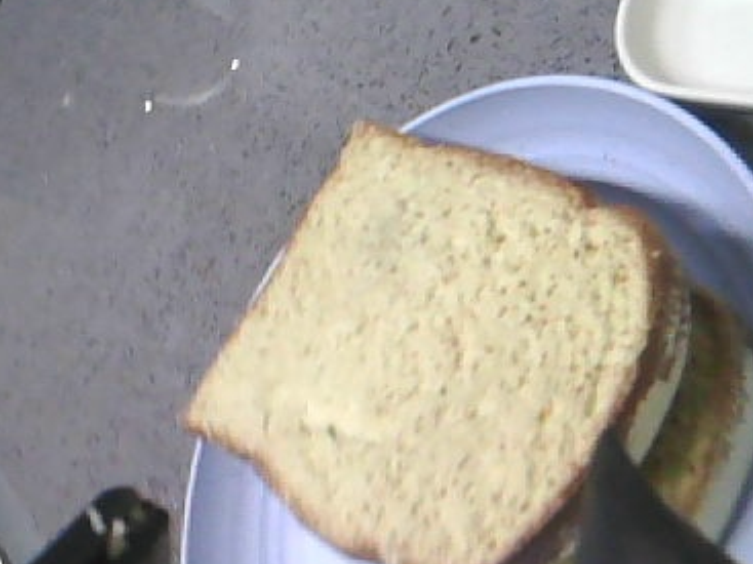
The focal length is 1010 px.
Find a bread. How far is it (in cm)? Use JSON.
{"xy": [456, 323], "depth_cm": 24.9}
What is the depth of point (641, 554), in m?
0.092
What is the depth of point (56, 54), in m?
0.742
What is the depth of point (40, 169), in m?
0.680
